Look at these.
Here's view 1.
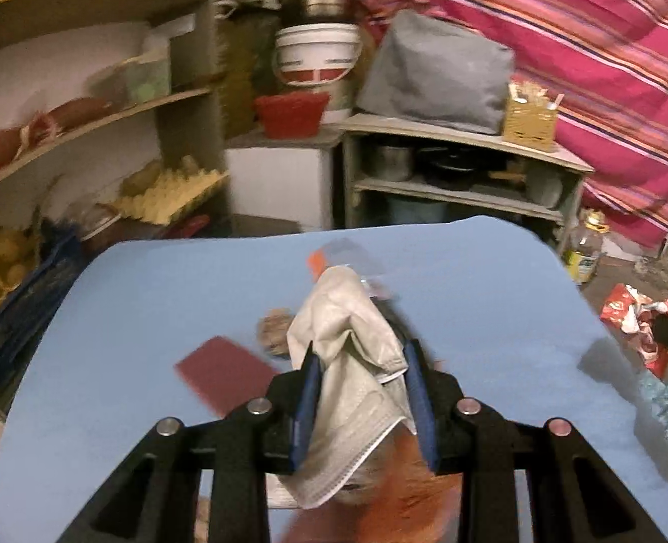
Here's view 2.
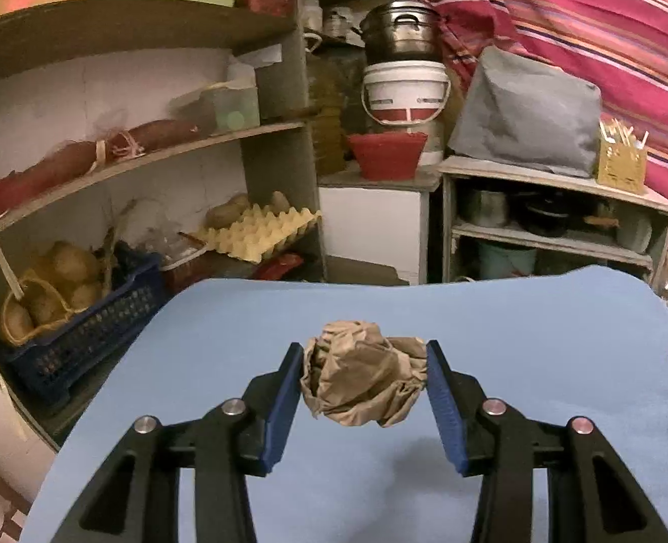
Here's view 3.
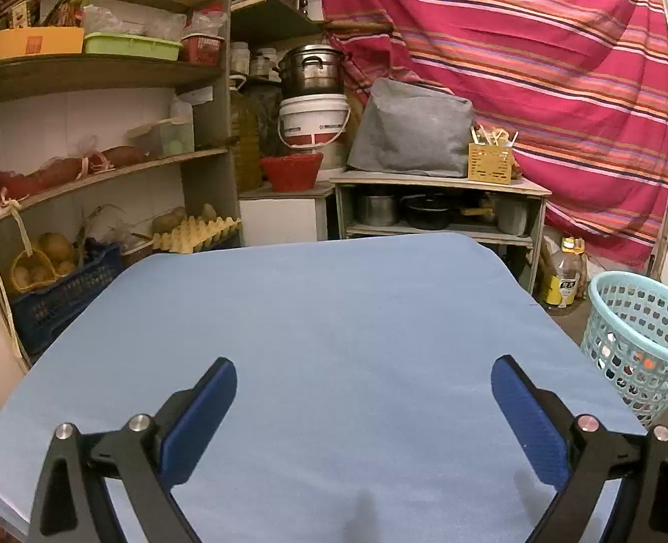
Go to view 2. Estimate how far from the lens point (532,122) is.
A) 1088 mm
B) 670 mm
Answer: B
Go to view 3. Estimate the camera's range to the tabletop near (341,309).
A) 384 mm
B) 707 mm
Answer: A
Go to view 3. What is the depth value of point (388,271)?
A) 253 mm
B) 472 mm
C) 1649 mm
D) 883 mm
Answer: B
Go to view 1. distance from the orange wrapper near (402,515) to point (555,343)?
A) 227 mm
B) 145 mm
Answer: A
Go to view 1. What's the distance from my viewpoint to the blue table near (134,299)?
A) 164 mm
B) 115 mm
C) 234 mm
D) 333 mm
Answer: D
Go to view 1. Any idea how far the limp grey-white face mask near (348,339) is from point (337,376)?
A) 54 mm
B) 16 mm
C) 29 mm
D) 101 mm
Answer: B
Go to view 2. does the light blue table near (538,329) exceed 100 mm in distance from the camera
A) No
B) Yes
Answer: B
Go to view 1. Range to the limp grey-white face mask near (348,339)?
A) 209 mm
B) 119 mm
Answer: B
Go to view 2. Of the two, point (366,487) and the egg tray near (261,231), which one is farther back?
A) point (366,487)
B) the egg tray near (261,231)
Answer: B
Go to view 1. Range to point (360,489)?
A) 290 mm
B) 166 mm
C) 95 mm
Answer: B
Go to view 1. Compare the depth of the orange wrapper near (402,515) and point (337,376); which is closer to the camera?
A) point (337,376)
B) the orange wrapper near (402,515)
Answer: A
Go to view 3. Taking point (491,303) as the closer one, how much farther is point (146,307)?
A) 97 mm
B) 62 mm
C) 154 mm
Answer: B
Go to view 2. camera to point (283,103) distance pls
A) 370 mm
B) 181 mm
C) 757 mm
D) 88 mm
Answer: C
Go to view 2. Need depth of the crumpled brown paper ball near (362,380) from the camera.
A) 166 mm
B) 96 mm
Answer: B
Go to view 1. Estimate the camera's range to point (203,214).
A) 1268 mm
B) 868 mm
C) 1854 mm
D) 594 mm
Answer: B
